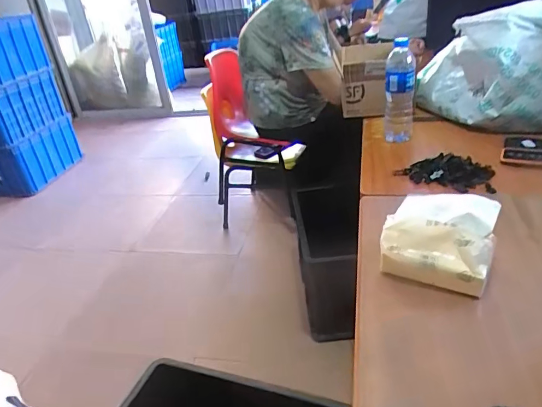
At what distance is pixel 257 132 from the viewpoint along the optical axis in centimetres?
165.6

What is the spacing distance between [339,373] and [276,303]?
0.648 meters

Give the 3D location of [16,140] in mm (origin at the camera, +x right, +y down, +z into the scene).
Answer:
(-1511, -371, 2469)

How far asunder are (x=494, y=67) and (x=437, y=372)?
2.766ft

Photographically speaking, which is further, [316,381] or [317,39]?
[317,39]

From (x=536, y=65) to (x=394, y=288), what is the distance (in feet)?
2.465

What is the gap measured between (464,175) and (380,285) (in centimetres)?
37.6

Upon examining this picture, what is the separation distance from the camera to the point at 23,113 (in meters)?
2.497

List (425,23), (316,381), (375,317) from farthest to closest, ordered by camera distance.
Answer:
(425,23) > (316,381) > (375,317)

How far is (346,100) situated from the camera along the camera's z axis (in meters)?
1.224

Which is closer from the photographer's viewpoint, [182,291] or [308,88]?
[308,88]

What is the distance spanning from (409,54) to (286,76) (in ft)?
2.019

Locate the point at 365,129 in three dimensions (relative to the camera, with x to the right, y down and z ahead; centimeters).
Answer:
(27.2, -21.4, 120.3)

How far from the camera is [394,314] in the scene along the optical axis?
53.9 cm

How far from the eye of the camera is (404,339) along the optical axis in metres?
0.509

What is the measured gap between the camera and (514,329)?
1.645 feet

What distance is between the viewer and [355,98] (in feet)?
4.046

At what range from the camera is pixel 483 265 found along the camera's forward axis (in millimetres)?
538

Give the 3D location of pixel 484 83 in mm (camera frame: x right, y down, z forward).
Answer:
(572, -320, 1114)

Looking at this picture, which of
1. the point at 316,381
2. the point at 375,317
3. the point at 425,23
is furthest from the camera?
the point at 425,23

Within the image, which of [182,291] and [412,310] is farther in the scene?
[182,291]

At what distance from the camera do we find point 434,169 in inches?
33.07

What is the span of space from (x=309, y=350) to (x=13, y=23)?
238.0 cm
